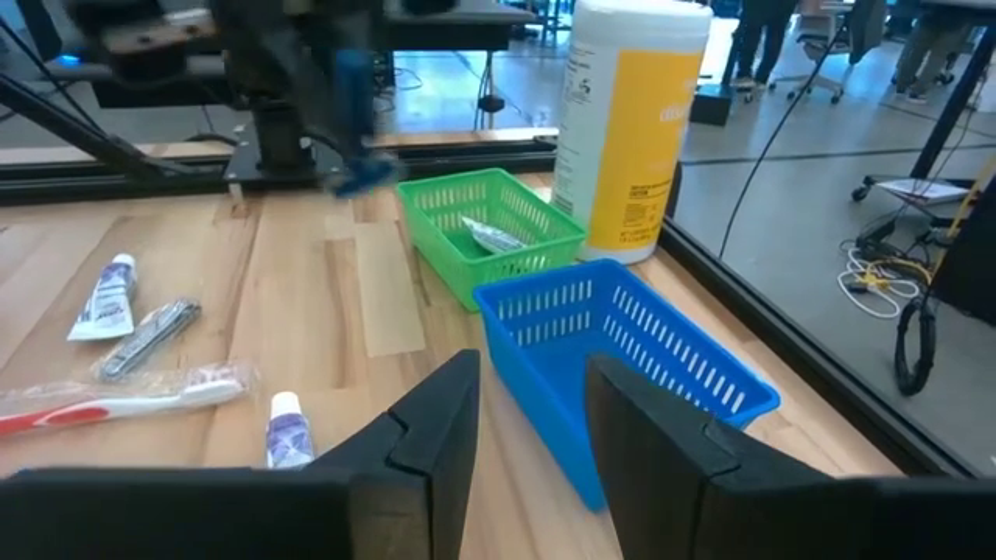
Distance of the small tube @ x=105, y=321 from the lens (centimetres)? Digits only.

35

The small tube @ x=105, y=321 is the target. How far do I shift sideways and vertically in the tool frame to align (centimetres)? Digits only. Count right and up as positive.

(-28, -9)

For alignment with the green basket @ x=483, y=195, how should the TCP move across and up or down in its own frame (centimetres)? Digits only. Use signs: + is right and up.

(-2, -4)

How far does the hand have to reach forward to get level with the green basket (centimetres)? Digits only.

41

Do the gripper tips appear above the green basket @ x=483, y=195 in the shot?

no

